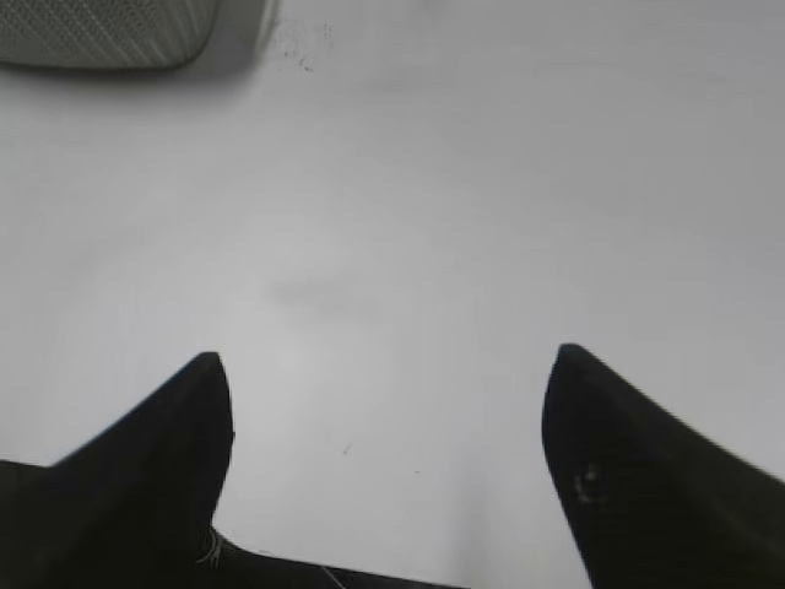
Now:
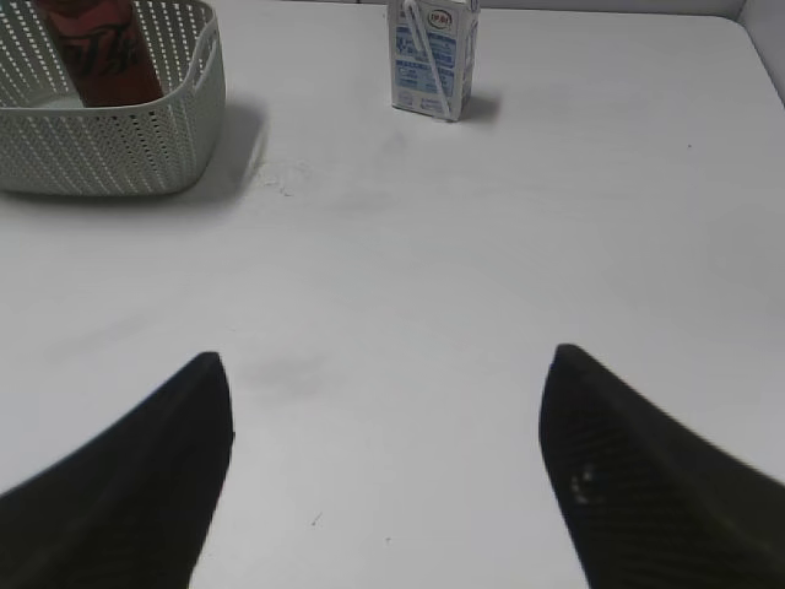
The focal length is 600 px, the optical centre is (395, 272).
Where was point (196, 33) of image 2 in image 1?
out of view
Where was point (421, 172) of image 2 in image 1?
[466, 40]
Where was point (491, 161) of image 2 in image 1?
[551, 25]
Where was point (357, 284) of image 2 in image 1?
[388, 188]
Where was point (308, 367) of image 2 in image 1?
[335, 287]
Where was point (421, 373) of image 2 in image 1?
[455, 298]
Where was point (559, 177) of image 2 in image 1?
[633, 50]
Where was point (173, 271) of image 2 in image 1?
[184, 166]
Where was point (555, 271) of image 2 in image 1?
[614, 179]
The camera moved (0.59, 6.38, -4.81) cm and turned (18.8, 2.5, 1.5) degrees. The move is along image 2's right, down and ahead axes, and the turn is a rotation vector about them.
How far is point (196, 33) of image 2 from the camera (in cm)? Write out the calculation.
In image 1: out of view, so can't triangulate
Depth by eye ≈ 49.8 cm
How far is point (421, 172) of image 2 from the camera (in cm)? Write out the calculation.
In image 1: (466, 40)
Lens distortion: small
Corrected for the turn = (466, 40) rotated by (-18.8, -2.5, -1.5) degrees = (432, 247)
Disparity in y = 247 − 172 = 75 px
Pixels from centre = 247 − 272 = -25 px
Depth = (focal length × move down − pixels from centre × move ahead) ÷ disparity = (600 × 6.38 − (-25) × (-4.81)) ÷ 75 = (3828 − 120.25) ÷ 75 = 3707.75 ÷ 75 = 49.4 cm
